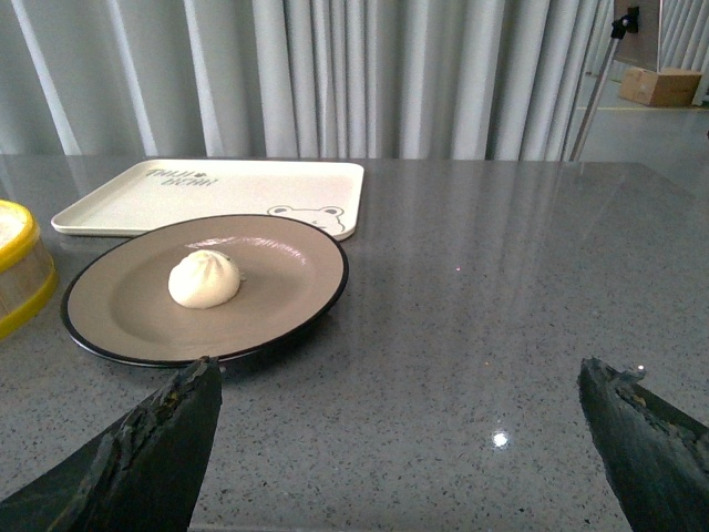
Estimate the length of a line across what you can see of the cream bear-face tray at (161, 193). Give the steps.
Actual size ≈ 37.8 cm
Opposite edges: (86, 196), (359, 201)
Apparent size = √((359 - 86)² + (201 - 196)²) = 273 px
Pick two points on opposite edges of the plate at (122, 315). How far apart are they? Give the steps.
Actual size ≈ 21.6 cm
Opposite edges: (61, 308), (347, 272)
Apparent size = √((347 - 61)² + (308 - 272)²) = 288 px
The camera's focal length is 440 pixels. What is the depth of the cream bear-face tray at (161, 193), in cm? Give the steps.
Distance from the camera = focal length · actual size / apparent size = 440 · 37.8 / 273 = 60.9 cm
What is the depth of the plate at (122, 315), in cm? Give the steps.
Distance from the camera = focal length · actual size / apparent size = 440 · 21.6 / 288 = 33.0 cm
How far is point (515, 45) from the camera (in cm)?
70.2
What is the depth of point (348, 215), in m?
0.572
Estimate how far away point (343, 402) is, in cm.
30.4
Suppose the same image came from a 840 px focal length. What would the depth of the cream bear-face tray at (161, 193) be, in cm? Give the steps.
Distance from the camera = focal length · actual size / apparent size = 840 · 37.8 / 273 = 116.3 cm
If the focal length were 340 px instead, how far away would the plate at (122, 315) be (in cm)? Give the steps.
Distance from the camera = focal length · actual size / apparent size = 340 · 21.6 / 288 = 25.5 cm
